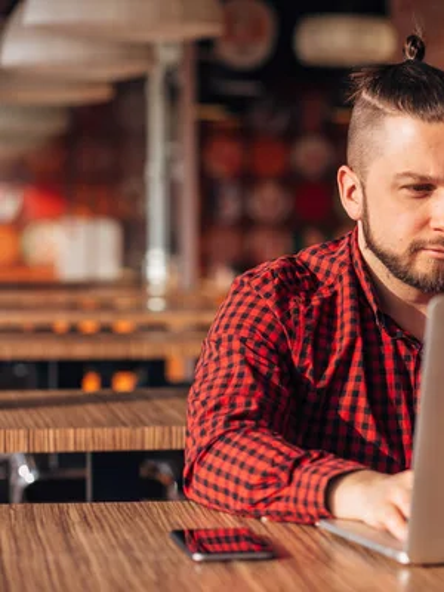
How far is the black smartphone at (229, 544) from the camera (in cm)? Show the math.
Edges: (176, 544), (271, 544)
True size across the line of sight ≈ 8.8 cm
Size in pixels = 271 - 176 = 95 px
Focal length ≈ 1790 px
Distance = focal length × true size / size in pixels = 1790 × 8.8 / 95 = 165.8 cm
